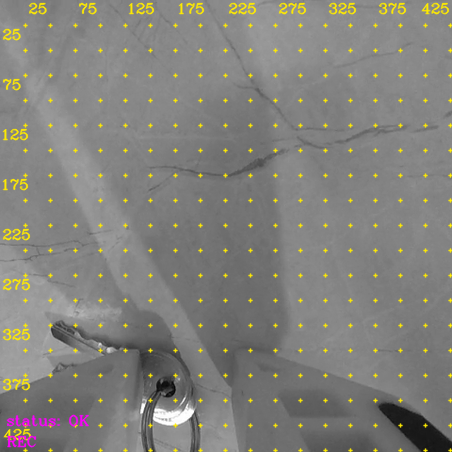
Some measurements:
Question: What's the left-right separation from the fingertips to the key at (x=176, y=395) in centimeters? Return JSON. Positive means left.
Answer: {"left_cm": 0.2}

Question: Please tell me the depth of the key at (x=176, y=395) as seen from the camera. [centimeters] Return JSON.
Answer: {"answer_cm": 9.5}

